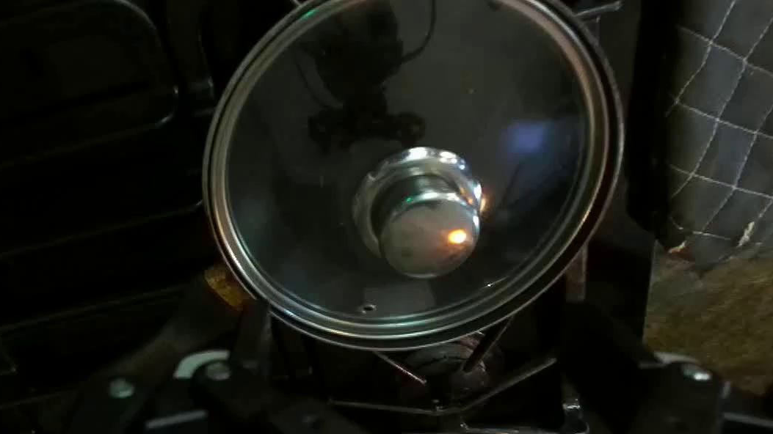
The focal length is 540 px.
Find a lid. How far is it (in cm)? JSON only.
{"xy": [410, 166], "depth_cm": 24.2}
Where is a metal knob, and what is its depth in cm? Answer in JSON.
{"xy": [420, 196], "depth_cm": 22.8}
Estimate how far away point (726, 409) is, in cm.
10.9
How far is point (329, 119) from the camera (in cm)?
25.0
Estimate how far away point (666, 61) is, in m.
0.32
